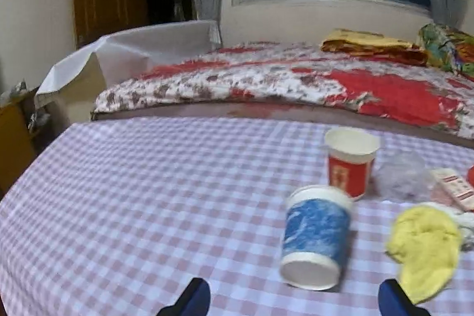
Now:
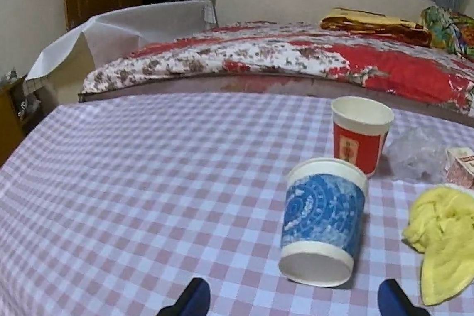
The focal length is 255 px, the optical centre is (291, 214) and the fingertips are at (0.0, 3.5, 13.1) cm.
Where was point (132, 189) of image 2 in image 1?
[150, 207]
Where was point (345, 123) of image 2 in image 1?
[337, 153]
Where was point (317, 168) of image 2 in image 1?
[311, 193]
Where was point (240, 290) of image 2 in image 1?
[248, 292]
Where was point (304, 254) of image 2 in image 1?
[299, 262]
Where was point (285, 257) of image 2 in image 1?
[284, 265]
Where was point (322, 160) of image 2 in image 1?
[316, 186]
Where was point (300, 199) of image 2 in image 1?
[297, 219]
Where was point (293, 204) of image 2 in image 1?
[291, 223]
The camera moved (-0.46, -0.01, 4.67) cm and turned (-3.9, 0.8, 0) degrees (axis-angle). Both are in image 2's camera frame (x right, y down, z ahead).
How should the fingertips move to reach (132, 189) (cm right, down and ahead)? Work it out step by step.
In image 1: (150, 207)
Lens distortion: too large to triangulate
Depth ~ 27.9 cm
Right of the camera ~ -20.4 cm
Down from the camera ~ -3.2 cm
Offset = (right, down, depth) - fingertips = (-20.4, -3.2, 27.9) - (0.0, 3.5, 13.1) = (-20.4, -6.7, 14.8) cm
Between the fingers? no
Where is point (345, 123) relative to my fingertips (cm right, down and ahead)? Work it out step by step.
In image 1: (337, 153)
Lens distortion: too large to triangulate
Depth ~ 23.8 cm
Right of the camera ~ 5.3 cm
Down from the camera ~ -9.0 cm
Offset = (right, down, depth) - fingertips = (5.3, -9.0, 23.8) - (0.0, 3.5, 13.1) = (5.3, -12.5, 10.7) cm
Between the fingers? no
